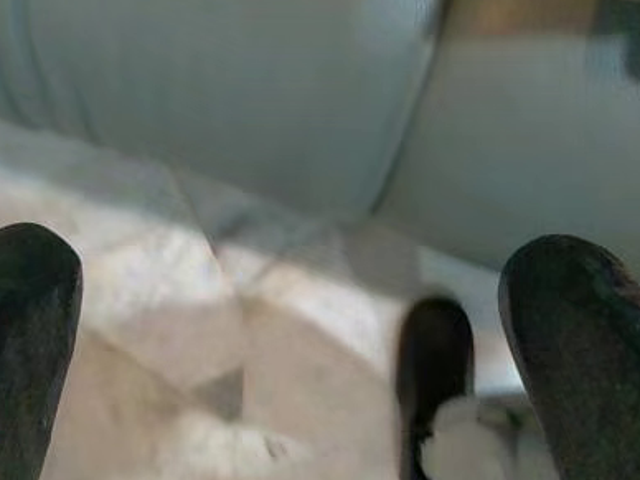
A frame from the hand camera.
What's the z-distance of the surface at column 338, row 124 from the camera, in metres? 0.252 metres.
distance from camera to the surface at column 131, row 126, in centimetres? 26.7 centimetres.
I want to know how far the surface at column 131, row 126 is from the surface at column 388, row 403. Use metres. 0.467 metres.
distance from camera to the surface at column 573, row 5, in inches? 8.8 inches.
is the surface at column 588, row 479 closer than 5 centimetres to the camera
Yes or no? No.
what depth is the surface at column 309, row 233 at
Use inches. 26.1 inches.
